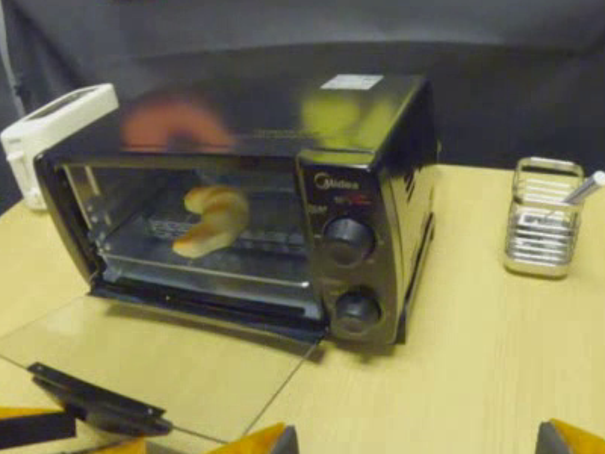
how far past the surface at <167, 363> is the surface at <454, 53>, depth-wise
Something like 27 centimetres.
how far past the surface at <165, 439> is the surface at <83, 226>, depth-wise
Something like 12 centimetres.
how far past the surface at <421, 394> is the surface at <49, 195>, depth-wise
Something like 8 centimetres.
